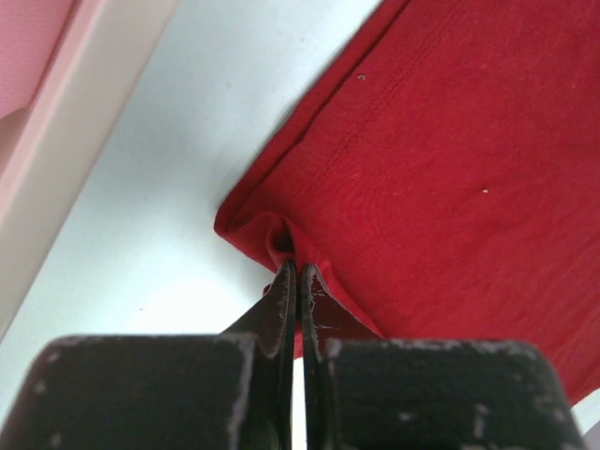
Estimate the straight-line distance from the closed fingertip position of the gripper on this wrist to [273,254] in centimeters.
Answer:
1.3

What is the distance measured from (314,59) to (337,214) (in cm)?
7.4

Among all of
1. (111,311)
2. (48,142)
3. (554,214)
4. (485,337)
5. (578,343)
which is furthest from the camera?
(578,343)

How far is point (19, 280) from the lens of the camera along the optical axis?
0.061 m

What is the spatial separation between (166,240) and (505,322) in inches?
11.61

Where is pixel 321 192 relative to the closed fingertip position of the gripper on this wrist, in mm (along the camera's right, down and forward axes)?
(10, -35, 27)

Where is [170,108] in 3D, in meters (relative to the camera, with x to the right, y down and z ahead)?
(-0.049, -0.044, 0.133)

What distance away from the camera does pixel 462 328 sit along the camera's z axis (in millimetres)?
293

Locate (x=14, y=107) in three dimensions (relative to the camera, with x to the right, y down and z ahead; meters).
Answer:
(-0.073, -0.030, 0.092)

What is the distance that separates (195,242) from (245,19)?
92mm

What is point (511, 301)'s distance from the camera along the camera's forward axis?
30.3 cm

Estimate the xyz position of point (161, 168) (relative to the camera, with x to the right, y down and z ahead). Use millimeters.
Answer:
(-55, -23, 142)

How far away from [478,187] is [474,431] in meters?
0.216

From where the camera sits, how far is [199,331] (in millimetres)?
189

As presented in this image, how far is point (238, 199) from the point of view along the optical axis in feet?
0.531

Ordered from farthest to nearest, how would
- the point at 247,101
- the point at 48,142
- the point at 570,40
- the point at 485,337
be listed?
the point at 485,337
the point at 570,40
the point at 247,101
the point at 48,142

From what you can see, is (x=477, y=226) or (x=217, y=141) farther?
(x=477, y=226)

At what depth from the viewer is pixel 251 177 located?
0.159m

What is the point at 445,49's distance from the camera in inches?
6.54

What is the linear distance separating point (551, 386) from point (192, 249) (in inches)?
5.94

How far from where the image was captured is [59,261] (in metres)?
0.144

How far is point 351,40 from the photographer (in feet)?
0.486

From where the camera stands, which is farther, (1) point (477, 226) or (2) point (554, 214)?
(2) point (554, 214)

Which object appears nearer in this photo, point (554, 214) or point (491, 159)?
point (491, 159)

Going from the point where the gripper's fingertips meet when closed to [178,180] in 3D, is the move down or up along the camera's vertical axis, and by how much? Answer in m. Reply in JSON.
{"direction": "up", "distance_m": 0.037}

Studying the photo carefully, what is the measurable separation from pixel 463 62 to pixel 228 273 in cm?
15.2

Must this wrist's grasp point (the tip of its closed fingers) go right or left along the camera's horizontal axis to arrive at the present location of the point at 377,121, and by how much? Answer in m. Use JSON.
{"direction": "right", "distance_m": 0.036}
